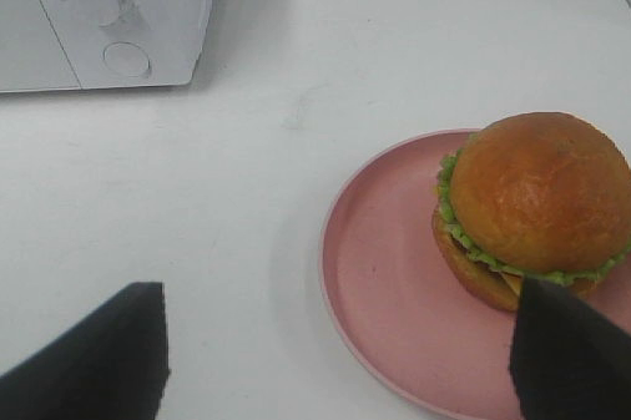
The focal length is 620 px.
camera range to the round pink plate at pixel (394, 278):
41 cm
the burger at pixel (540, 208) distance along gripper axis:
19 cm
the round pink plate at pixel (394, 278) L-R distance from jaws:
right by 4 cm
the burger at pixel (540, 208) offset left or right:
right by 11 cm
